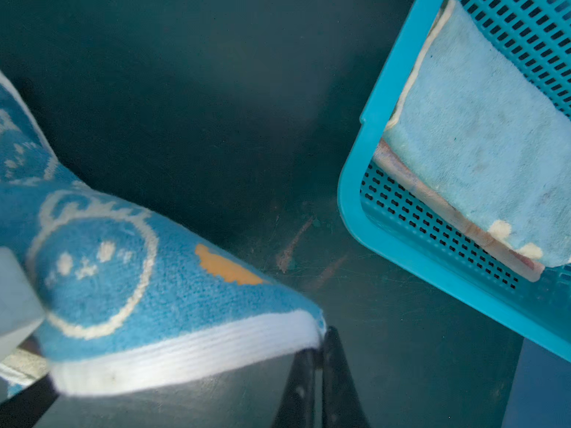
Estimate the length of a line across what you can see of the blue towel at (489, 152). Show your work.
Real size ≈ 14.6 cm
Endpoints: (444, 198), (546, 97)
Apparent size = √((546 − 444)² + (198 − 97)²) = 144 px
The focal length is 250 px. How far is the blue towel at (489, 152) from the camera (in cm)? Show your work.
Distance = focal length × real size ÷ apparent size = 250 × 14.6 ÷ 144 = 25.3 cm
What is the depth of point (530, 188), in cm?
25.2
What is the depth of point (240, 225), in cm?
23.3
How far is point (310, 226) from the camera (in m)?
0.250
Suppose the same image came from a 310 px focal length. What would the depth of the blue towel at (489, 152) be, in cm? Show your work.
Distance = focal length × real size ÷ apparent size = 310 × 14.6 ÷ 144 = 31.4 cm
